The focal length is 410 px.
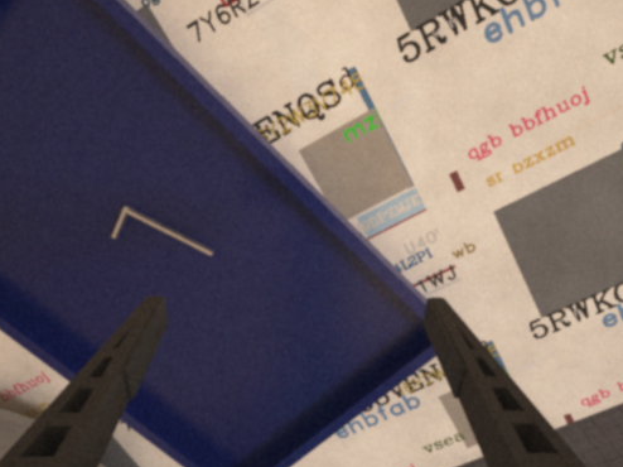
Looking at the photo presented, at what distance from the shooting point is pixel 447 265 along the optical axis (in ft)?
0.75

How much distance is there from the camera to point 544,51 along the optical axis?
191 mm

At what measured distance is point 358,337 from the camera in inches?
9.49

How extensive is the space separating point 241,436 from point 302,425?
1.58 inches

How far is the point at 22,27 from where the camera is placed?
0.633ft

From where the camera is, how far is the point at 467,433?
0.866 ft

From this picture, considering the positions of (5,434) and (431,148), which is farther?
(5,434)

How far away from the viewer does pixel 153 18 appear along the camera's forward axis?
19.2 centimetres

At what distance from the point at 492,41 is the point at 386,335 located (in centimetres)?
16.3

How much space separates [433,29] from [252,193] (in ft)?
0.39

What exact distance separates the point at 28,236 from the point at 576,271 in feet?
1.00

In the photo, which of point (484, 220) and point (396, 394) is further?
point (396, 394)

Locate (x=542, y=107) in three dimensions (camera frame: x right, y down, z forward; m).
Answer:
(0.114, -0.062, 0.199)

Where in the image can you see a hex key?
(158, 226)

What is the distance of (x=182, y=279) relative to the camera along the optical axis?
23.3 cm

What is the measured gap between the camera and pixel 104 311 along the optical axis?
0.793 feet

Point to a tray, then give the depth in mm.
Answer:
[106,136], 209 mm

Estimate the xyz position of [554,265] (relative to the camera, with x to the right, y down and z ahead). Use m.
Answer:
(0.134, 0.018, 0.225)
